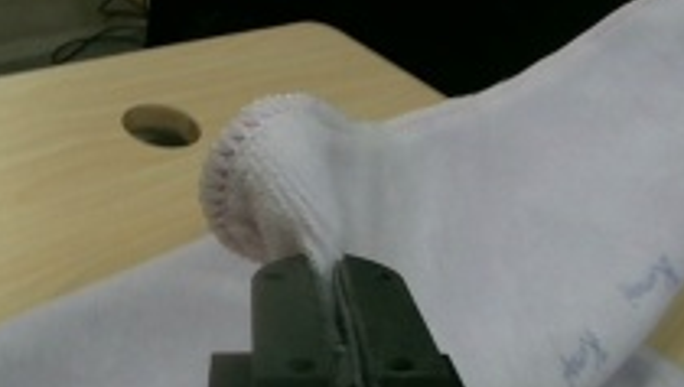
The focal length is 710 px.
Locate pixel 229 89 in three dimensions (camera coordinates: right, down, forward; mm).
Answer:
(-80, -72, 501)

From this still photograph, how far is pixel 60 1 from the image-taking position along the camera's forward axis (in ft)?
6.38

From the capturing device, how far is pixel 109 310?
0.28 metres

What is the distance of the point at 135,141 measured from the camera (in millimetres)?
416

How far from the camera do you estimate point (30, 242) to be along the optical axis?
323 millimetres

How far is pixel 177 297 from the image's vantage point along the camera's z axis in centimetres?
30.5

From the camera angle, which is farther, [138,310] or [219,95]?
[219,95]

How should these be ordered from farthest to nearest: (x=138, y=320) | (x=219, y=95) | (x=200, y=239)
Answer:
(x=219, y=95)
(x=200, y=239)
(x=138, y=320)

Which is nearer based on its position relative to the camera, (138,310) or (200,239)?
(138,310)

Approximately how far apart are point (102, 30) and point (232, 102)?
1568mm

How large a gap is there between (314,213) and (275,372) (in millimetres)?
46

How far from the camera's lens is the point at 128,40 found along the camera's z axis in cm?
190.8

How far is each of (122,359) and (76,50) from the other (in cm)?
166.9

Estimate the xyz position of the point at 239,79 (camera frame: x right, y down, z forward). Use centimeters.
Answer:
(-7.5, -8.2, 51.7)

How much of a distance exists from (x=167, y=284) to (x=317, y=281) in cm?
21.6

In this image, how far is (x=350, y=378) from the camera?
0.09 meters

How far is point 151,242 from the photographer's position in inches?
13.80

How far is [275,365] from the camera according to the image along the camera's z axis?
0.08 m

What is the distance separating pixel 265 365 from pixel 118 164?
337 mm

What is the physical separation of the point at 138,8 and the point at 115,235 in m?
1.89

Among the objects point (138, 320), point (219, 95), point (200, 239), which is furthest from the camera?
point (219, 95)

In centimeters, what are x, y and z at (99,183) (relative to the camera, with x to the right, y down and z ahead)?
(-13.2, -0.6, 37.5)

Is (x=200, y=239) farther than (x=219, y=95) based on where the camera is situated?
No
